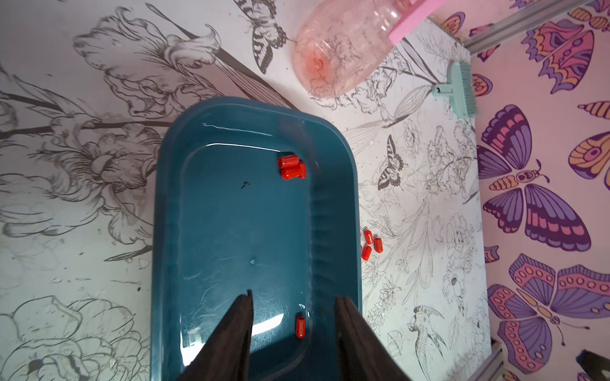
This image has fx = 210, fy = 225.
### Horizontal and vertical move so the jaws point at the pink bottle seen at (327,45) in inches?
right: 1.4; up: 4.4

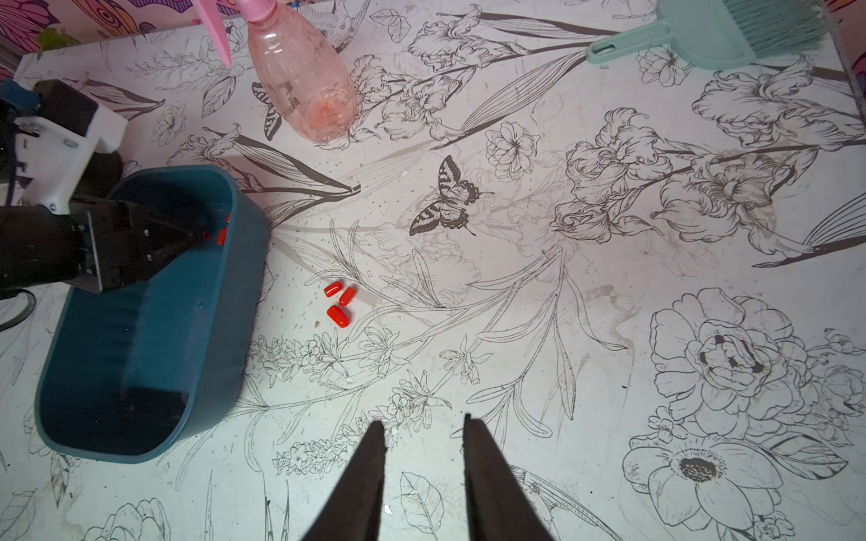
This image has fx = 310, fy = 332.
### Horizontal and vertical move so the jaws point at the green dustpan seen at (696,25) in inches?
right: 10.6; up: 6.0

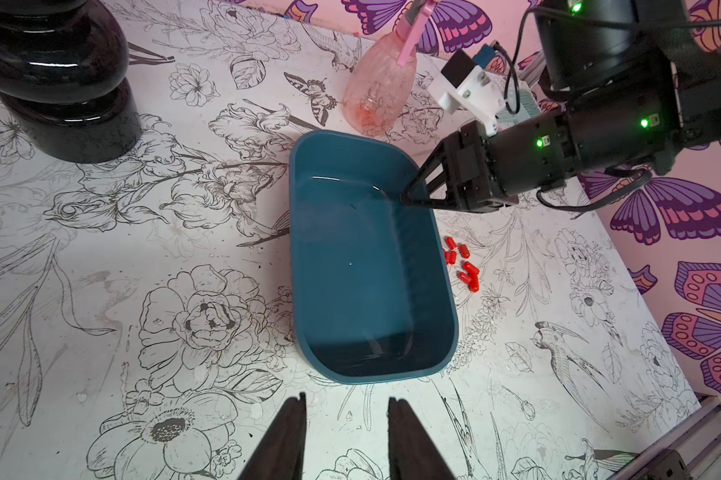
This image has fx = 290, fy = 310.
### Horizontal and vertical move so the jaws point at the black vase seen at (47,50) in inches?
left: 7.9; up: 4.5

